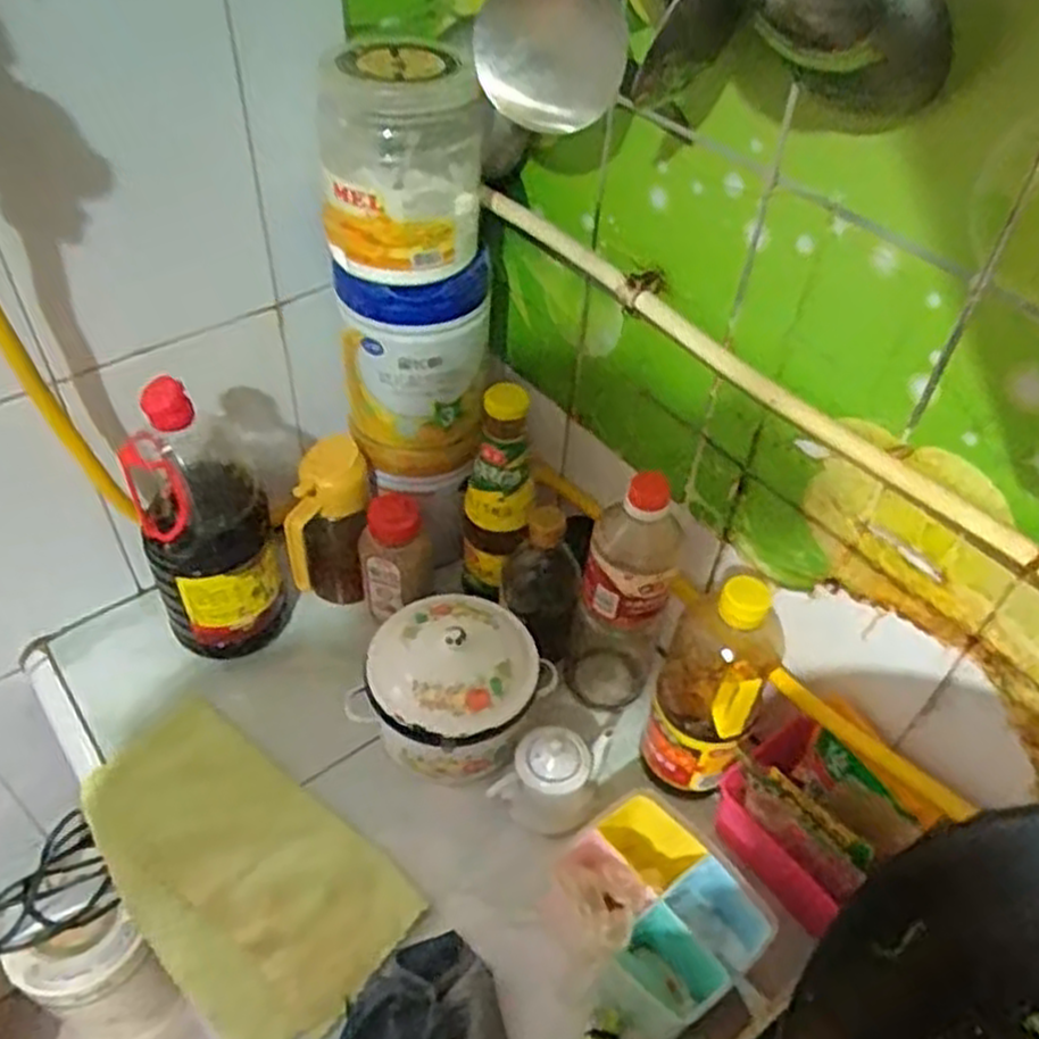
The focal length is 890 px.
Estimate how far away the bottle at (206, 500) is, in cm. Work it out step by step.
Edge pixels: (152, 378), (253, 652)
Actual span ≈ 26.4 cm
Apparent span = √((253 - 152)² + (652 - 378)²) = 292 px
Depth = focal length × actual span / apparent span = 890 × 26.4 / 292 = 80.5 cm
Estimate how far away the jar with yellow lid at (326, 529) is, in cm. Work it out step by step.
Edge pixels: (336, 434), (326, 601)
Actual span ≈ 16.6 cm
Apparent span = √((336 - 326)² + (601 - 434)²) = 167 px
Depth = focal length × actual span / apparent span = 890 × 16.6 / 167 = 88.5 cm
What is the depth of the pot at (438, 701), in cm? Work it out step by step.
Edge pixels: (497, 603), (401, 764)
Actual span ≈ 16.9 cm
Apparent span = √((497 - 401)² + (764 - 603)²) = 187 px
Depth = focal length × actual span / apparent span = 890 × 16.9 / 187 = 80.4 cm
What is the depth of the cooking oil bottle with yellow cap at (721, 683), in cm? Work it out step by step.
Edge pixels: (761, 579), (660, 782)
Actual span ≈ 18.7 cm
Apparent span = √((761 - 660)² + (782 - 579)²) = 227 px
Depth = focal length × actual span / apparent span = 890 × 18.7 / 227 = 73.3 cm
